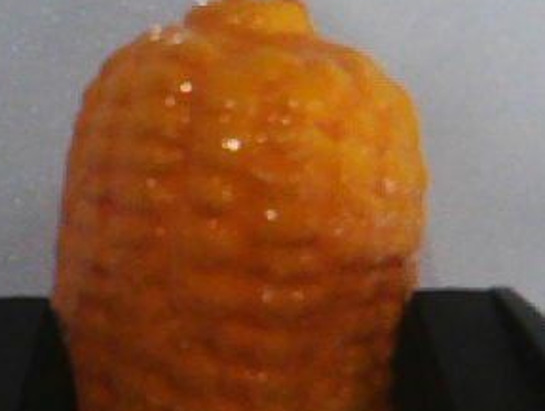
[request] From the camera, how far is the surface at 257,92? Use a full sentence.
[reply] Seen from the camera, the surface at 257,92 lies at a depth of 101 mm.
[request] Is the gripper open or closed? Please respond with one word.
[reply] Open
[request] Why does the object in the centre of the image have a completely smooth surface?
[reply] The object's surface is not smooth; it is covered in rows of small bumps.
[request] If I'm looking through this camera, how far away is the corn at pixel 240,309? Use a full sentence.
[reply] In this image, the depth of the corn at pixel 240,309 is roughly 101 mm.
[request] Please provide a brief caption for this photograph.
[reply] Glossy toy corn near black gripper fingers
